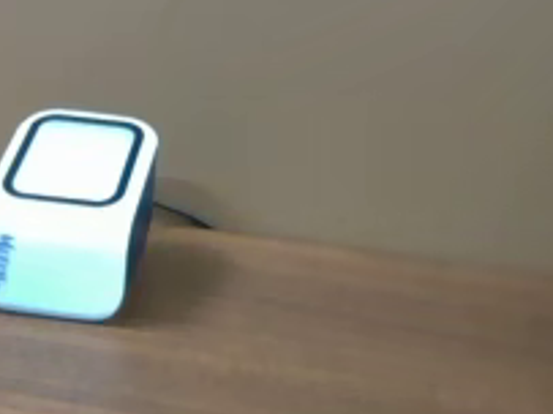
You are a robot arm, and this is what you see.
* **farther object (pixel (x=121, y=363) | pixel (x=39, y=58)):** Pixel (x=39, y=58)
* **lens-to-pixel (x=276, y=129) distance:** 0.613 m
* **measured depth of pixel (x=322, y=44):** 0.588 m
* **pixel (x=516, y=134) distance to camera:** 0.595 m
